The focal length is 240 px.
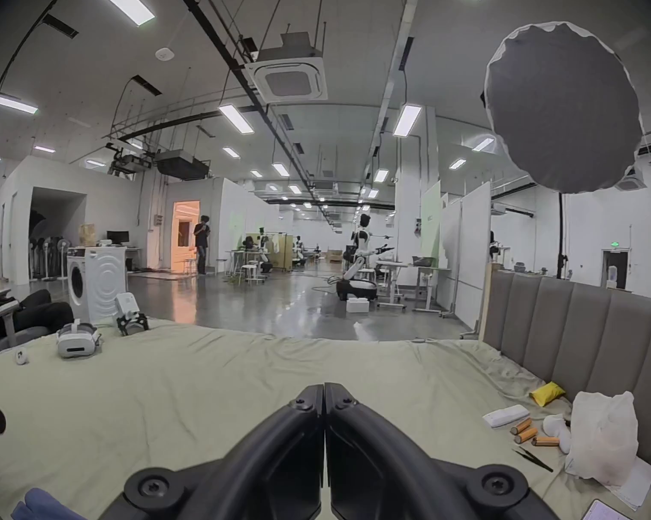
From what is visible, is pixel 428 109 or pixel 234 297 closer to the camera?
pixel 234 297

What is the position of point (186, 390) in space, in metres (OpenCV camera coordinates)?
(-0.376, 0.342, 0.521)

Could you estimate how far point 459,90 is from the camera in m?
4.17

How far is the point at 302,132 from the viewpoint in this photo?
7.03 m

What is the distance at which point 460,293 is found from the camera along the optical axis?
9.945 ft

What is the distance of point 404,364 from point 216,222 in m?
7.02

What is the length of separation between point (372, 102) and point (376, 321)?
5446 millimetres

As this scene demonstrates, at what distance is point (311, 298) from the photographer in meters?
4.34

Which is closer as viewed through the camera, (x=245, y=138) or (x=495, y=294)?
(x=495, y=294)

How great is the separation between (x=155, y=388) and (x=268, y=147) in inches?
303.51

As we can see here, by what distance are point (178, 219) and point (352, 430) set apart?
27.516ft

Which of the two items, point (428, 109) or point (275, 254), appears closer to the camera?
point (428, 109)

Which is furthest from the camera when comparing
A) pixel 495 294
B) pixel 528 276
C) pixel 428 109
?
pixel 428 109

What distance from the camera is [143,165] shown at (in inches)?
229.85

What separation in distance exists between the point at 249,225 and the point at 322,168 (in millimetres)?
3125

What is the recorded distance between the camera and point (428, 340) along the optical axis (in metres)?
1.01

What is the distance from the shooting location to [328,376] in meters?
0.69

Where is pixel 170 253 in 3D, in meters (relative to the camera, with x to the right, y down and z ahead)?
(-4.788, -0.290, 6.592)

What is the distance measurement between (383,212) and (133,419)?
7.39m

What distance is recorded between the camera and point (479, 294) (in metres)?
2.39

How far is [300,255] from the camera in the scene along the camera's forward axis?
7197mm

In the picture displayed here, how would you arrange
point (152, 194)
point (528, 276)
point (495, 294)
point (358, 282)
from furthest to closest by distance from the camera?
point (152, 194), point (358, 282), point (495, 294), point (528, 276)

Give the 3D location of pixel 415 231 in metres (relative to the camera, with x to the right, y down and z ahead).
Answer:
(2.198, -0.714, 5.718)
